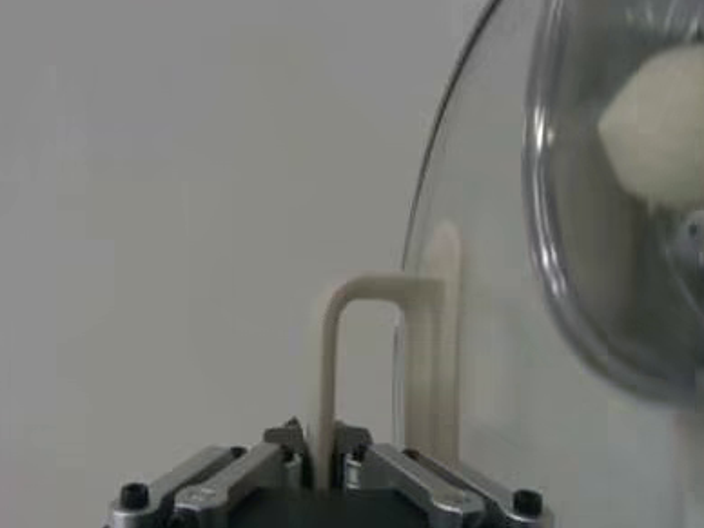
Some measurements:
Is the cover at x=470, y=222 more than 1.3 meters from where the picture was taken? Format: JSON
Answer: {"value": false}
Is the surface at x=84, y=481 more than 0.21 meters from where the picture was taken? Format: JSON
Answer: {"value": true}
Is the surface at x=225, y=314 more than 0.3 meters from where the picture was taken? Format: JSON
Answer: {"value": true}
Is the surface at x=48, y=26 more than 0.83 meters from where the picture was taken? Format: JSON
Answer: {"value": false}
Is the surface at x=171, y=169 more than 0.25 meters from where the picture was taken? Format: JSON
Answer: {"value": true}
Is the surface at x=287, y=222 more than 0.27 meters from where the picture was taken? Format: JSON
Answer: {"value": true}
